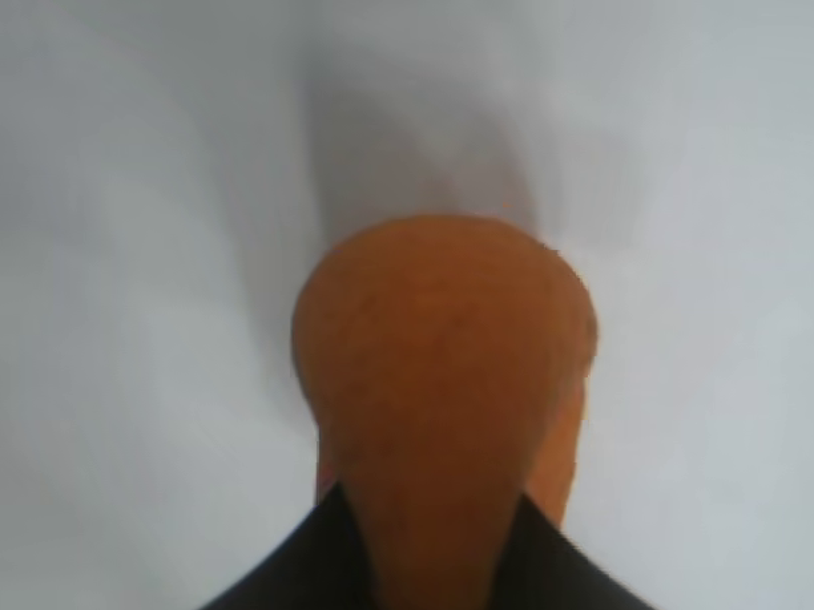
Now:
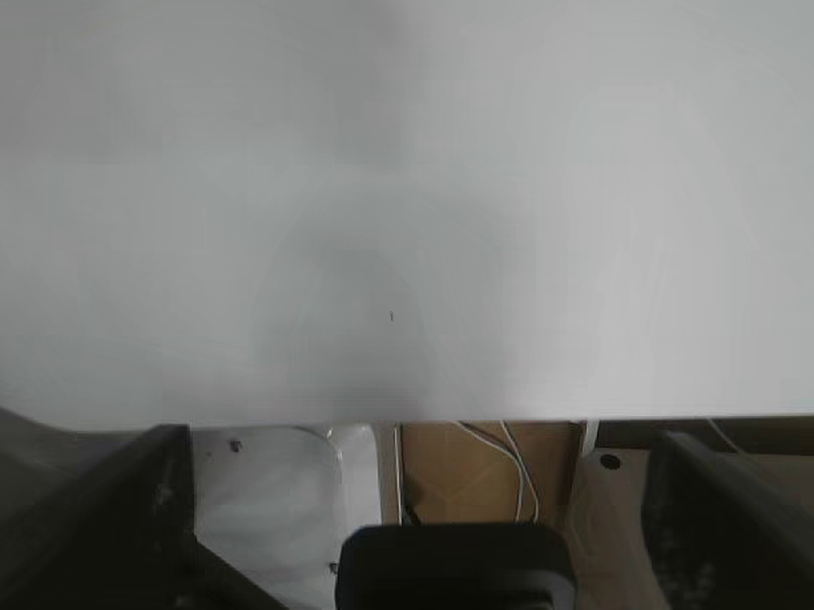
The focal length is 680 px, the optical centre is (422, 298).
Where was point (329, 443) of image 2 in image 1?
out of view
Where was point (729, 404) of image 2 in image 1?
out of view
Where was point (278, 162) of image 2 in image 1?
out of view
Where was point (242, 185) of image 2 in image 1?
out of view
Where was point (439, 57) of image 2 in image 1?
out of view
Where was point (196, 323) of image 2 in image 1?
out of view
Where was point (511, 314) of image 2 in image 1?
out of view
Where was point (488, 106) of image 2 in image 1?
out of view
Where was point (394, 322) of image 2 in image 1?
out of view
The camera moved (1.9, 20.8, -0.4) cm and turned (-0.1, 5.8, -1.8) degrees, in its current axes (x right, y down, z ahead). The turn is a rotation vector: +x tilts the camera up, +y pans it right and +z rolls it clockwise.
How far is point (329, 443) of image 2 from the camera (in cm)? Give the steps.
Match in image 1: out of view, so can't triangulate
Depth ≈ 47.5 cm
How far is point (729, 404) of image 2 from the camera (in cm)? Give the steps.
Match in image 1: out of view, so can't triangulate
Depth ≈ 28.3 cm
